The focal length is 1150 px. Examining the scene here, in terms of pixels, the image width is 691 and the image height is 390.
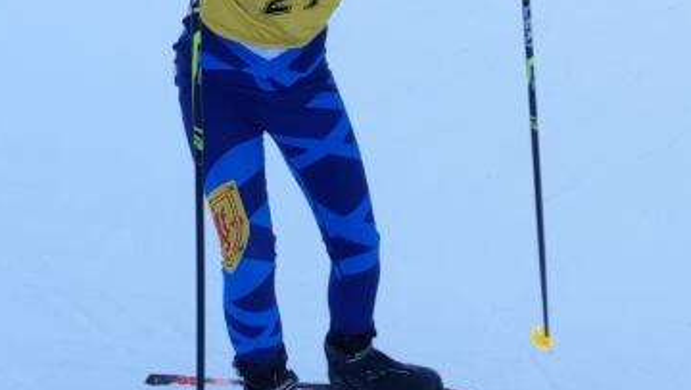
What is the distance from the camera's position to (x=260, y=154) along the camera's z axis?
133 inches

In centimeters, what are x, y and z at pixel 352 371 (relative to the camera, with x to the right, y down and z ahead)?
(2, 57, 379)

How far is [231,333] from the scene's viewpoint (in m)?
3.42

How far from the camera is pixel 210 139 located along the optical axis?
333cm

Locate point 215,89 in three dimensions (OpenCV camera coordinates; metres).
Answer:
(-0.37, -0.30, 3.33)

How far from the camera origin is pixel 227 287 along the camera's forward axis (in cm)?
339

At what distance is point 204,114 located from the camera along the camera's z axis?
10.9 feet

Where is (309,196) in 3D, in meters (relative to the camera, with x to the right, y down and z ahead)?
(-0.11, 0.01, 3.51)

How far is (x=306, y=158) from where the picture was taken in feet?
11.2

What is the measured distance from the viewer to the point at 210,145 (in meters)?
3.34

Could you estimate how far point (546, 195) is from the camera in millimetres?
5992

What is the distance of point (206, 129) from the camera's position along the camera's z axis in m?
3.33

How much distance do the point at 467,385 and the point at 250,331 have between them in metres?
1.14
